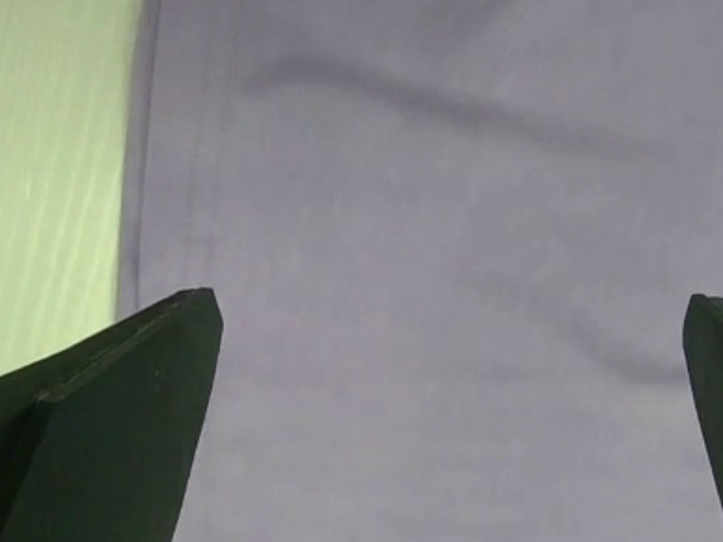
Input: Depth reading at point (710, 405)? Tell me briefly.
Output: Estimated at 12.9 centimetres.
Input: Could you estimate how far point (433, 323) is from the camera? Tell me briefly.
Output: The camera is 27.5 centimetres from point (433, 323).
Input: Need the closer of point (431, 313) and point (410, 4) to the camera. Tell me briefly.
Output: Point (410, 4), it seems.
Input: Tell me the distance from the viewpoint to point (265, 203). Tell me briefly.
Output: Its depth is about 24.6 centimetres.
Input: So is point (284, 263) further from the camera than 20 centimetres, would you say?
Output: Yes.
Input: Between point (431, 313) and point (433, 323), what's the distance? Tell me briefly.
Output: 0.4 centimetres
